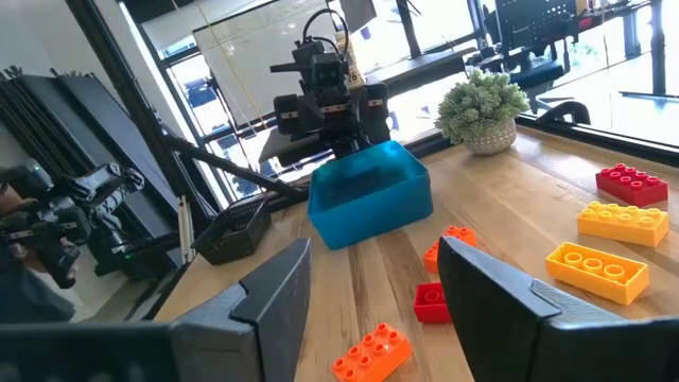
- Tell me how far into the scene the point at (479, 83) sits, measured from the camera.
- about 2 ft
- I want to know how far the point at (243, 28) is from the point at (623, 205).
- about 11 ft
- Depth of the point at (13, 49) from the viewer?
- about 8 ft
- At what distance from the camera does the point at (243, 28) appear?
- about 10 ft
